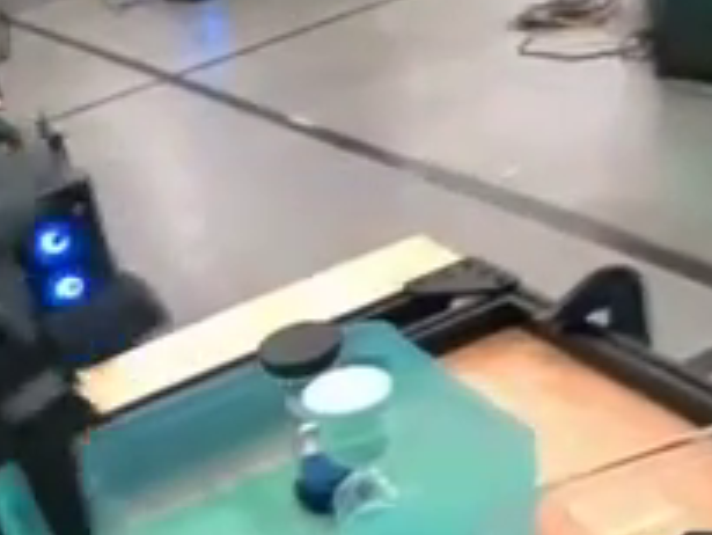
Tell me how far it is between the spot at pixel (411, 50) and the spot at pixel (362, 19).
[1] 1.10 m
[2] 0.69 m
=> [2] 0.69 m
Find the real distance, not the image one, between the spot at pixel (595, 255) and the spot at pixel (303, 248).
[1] 0.80 m
[2] 0.43 m
[3] 1.51 m
=> [1] 0.80 m
In this image, is the spot at pixel (303, 248) over 6.9 m away from the camera?
[1] No
[2] Yes
=> [1] No
How much distance lies between the spot at pixel (574, 60) and the spot at pixel (567, 300), point to point?
[1] 2.00 m
[2] 3.56 m
=> [2] 3.56 m
Check whether the distance from the camera to the spot at pixel (362, 19) is below 7 m.
[1] No
[2] Yes
=> [2] Yes
What is the depth value of the spot at pixel (411, 50)?
[1] 4.75 m
[2] 3.29 m
=> [1] 4.75 m
For this image, determine the depth of the spot at pixel (619, 439).
[1] 2.61 m
[2] 0.66 m
[3] 0.33 m
[4] 1.31 m
=> [2] 0.66 m
What depth does the camera see the spot at pixel (567, 300) at?
[1] 1.33 m
[2] 0.43 m
[3] 0.76 m
=> [3] 0.76 m
